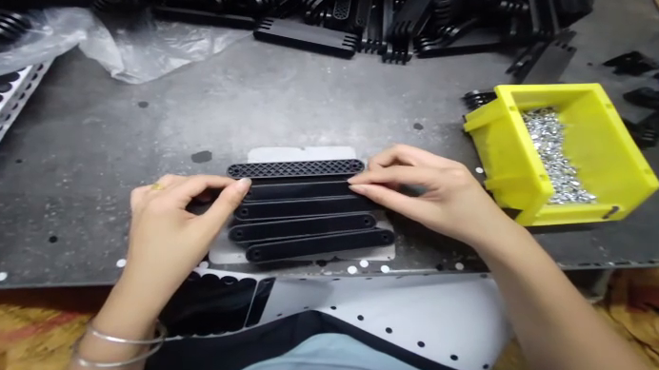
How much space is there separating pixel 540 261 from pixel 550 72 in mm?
290

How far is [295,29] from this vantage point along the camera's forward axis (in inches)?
13.25

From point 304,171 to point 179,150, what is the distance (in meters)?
0.143

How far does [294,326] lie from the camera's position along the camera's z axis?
0.405 metres

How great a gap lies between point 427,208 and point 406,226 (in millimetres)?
81

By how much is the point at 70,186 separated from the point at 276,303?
284 millimetres

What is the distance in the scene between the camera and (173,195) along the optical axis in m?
0.234

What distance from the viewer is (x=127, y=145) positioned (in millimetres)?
297

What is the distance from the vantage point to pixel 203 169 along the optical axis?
0.313 m

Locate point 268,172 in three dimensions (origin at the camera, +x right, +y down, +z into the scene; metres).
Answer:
(-0.061, -0.018, 0.291)

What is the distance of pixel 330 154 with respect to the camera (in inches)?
13.43

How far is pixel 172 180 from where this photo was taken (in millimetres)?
268

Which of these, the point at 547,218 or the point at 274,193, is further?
the point at 547,218

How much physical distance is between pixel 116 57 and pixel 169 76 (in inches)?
2.51

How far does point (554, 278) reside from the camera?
286 mm

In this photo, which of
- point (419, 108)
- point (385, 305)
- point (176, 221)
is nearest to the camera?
point (176, 221)

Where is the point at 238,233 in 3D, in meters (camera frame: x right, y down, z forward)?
(-0.082, 0.054, 0.276)

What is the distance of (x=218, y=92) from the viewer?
1.070 feet

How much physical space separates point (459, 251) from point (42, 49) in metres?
0.477

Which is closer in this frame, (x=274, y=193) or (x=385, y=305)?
(x=274, y=193)

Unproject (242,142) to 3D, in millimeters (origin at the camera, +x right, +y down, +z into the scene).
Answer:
(-99, -64, 324)

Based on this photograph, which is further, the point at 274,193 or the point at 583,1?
the point at 583,1

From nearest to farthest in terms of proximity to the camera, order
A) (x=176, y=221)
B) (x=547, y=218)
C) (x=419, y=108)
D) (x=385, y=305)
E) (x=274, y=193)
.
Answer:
1. (x=176, y=221)
2. (x=274, y=193)
3. (x=547, y=218)
4. (x=419, y=108)
5. (x=385, y=305)
